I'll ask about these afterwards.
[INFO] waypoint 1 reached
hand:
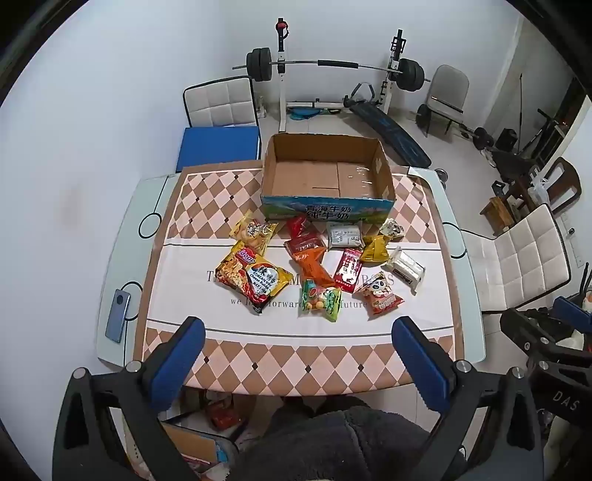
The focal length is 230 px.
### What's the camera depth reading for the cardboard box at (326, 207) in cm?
52.5 centimeters

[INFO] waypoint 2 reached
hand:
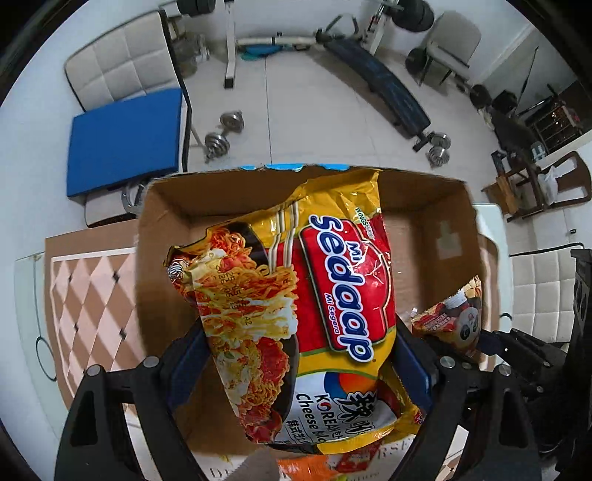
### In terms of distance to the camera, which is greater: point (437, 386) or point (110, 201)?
Point (110, 201)

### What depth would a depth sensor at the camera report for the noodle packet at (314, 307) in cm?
8.4 centimeters

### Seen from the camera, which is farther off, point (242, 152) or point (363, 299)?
Point (242, 152)

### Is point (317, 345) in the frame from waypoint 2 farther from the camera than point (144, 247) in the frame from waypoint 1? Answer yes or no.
No

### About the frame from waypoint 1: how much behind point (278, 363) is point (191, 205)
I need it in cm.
18.2 centimeters

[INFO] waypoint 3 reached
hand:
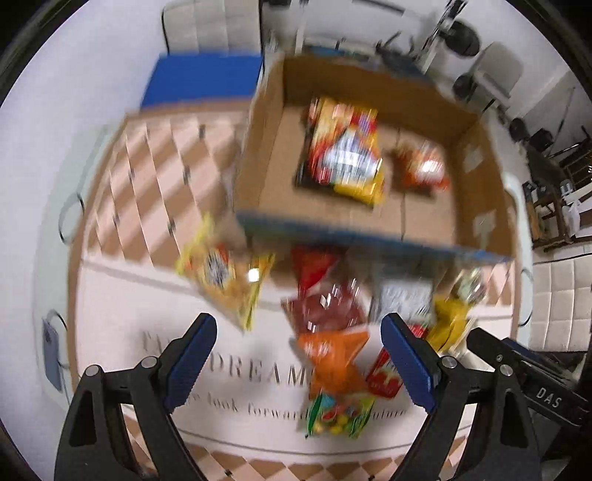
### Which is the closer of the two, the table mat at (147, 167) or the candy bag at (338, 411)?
The candy bag

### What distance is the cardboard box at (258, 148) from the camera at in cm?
25.1 centimeters

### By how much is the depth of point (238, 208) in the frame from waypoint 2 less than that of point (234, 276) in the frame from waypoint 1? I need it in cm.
25.8 centimeters

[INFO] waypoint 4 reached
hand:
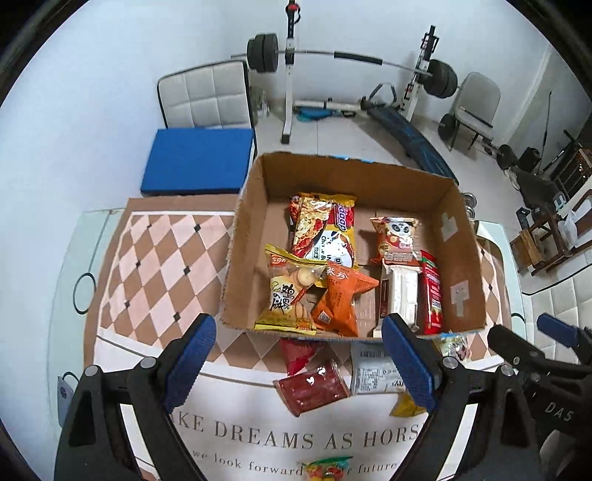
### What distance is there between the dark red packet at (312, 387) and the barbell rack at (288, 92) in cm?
187.9 centimeters

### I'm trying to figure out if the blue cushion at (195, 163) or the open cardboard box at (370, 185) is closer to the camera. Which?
The open cardboard box

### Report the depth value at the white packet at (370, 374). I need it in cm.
29.0 centimeters

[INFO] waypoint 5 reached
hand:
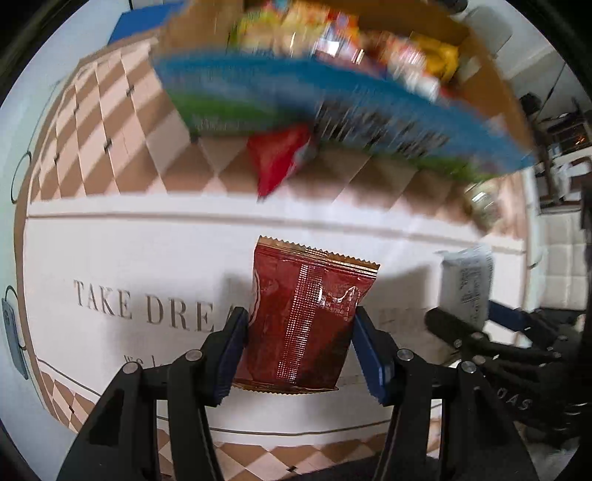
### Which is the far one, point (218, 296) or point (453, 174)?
Point (453, 174)

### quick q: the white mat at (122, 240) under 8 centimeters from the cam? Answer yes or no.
No

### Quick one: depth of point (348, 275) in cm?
11.3 centimeters

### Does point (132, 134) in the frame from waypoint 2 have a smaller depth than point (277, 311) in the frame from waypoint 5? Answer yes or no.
No

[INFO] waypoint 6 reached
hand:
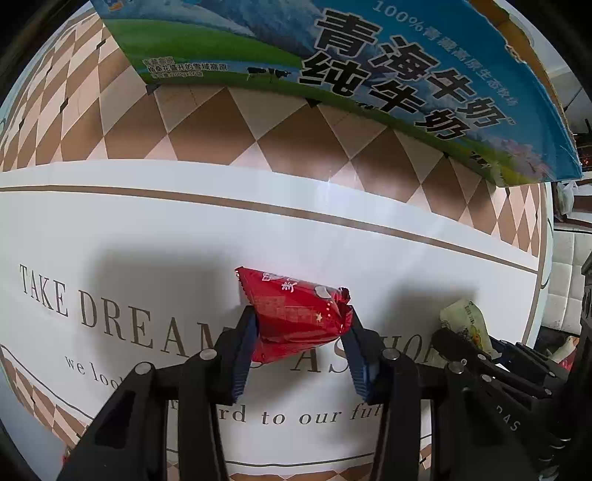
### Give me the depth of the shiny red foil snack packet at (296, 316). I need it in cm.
10.8 centimeters

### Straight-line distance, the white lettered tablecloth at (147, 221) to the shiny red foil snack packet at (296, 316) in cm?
10.2 centimeters

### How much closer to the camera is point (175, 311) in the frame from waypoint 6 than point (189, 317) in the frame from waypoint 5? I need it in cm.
5.8 centimeters

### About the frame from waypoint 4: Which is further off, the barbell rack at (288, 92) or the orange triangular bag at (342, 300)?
The barbell rack

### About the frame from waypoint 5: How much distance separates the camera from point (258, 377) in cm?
10.7 centimeters

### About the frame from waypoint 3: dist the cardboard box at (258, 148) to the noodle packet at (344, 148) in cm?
11.4 centimeters

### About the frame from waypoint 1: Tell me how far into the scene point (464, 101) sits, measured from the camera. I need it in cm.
142.3 centimeters

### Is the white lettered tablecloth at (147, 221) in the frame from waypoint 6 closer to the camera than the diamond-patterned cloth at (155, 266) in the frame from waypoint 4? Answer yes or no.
Yes

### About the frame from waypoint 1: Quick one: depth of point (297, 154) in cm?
67.2 centimeters

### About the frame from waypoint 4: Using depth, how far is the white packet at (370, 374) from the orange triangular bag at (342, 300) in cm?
12.9 centimeters

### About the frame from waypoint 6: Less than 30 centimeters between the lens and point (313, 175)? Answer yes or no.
Yes

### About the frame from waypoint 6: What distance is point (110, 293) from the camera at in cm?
11.1 centimeters

